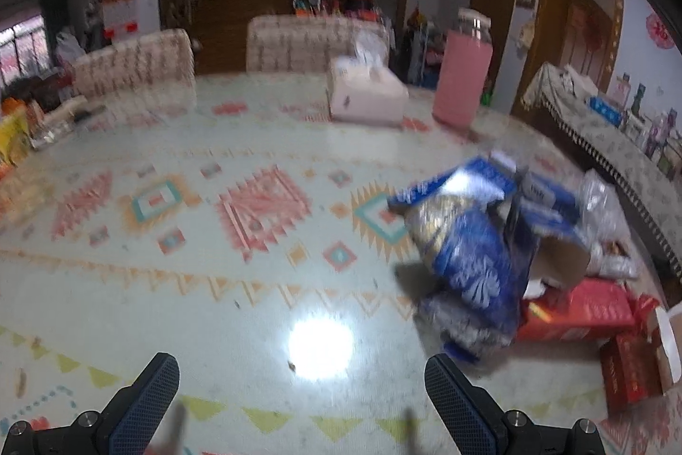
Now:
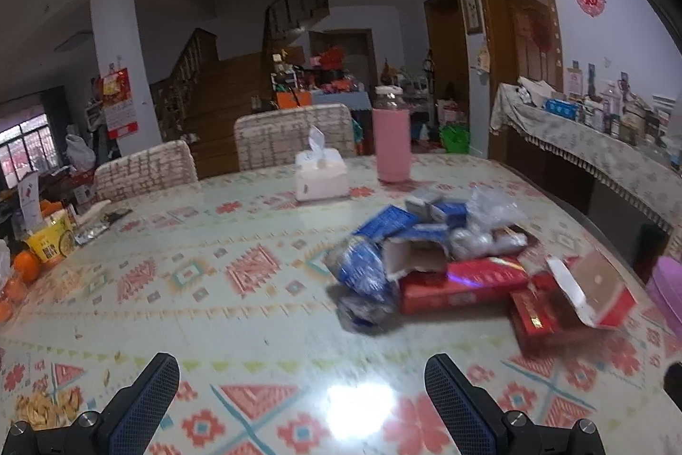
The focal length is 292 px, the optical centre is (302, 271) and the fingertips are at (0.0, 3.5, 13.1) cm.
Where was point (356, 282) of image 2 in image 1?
[468, 283]
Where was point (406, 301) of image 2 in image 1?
[522, 327]
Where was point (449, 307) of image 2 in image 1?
[555, 340]
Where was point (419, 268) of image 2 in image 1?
[550, 280]
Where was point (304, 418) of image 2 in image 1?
out of view
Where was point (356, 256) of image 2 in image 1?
[466, 234]
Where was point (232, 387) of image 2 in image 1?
out of view
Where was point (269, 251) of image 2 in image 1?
[292, 180]
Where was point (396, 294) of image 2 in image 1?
[518, 316]
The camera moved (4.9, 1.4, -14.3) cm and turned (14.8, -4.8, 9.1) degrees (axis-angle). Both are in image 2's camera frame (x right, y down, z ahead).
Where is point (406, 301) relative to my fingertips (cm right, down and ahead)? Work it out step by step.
Same point in image 1: (522, 327)
Lens distortion: too large to triangulate
Estimated depth ~ 25.1 cm
Right of the camera ~ 9.3 cm
Down from the camera ~ 2.7 cm
From the fingertips = (right, down, depth) - fingertips = (9.3, 2.7, 25.1) - (0.0, 3.5, 13.1) = (9.3, -0.8, 12.0) cm
Is that point where the fingertips would close? no
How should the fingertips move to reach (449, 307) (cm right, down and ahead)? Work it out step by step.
Same point in image 1: (555, 340)
Lens distortion: too large to triangulate
Estimated depth ~ 26.0 cm
Right of the camera ~ 14.4 cm
Down from the camera ~ 3.5 cm
From the fingertips = (right, down, depth) - fingertips = (14.4, 3.5, 26.0) - (0.0, 3.5, 13.1) = (14.4, 0.0, 12.9) cm
Is that point where the fingertips would close? no
